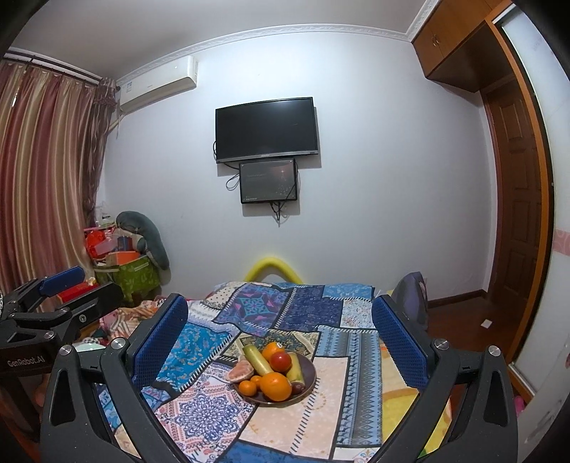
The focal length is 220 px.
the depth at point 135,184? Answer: 1.65 m
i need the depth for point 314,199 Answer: 1.51 m
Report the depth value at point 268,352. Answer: 0.47 m
